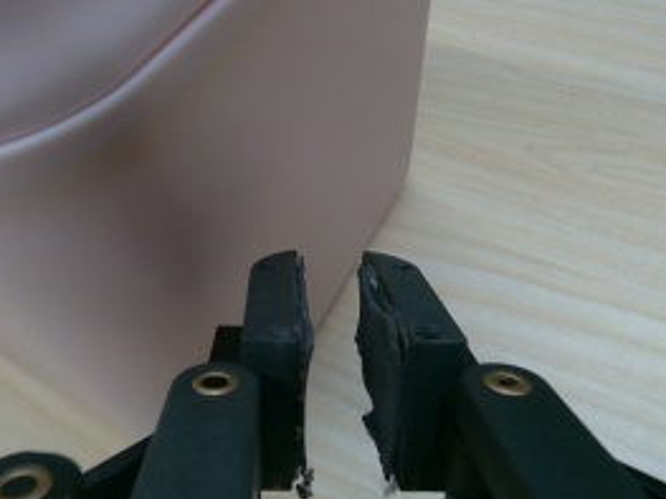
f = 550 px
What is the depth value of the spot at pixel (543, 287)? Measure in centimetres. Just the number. 20
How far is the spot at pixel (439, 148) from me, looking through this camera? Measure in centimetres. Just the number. 24
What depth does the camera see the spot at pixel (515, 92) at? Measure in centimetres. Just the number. 26
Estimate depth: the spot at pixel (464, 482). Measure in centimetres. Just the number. 8
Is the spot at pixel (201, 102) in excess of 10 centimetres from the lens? no
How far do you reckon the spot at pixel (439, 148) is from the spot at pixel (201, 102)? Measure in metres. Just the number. 0.18
